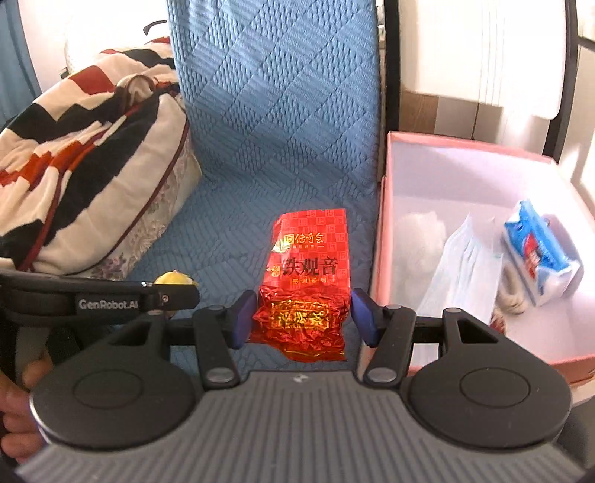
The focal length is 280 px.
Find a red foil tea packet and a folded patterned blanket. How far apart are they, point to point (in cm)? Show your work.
Red foil tea packet: pixel (306, 275), depth: about 14.5 cm
Folded patterned blanket: pixel (81, 155), depth: about 34.8 cm
Gap in the image plane: about 41.3 cm
Depth gap = 34.8 - 14.5 = 20.3 cm
Straight-line distance = sqrt(gap in the image plane^2 + depth gap^2) = sqrt(41.3^2 + 20.3^2) = 46.0 cm
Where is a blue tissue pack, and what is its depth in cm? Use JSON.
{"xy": [539, 252], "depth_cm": 26.0}
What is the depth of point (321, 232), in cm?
17.2
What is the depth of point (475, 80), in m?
0.299
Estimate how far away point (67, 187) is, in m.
0.310
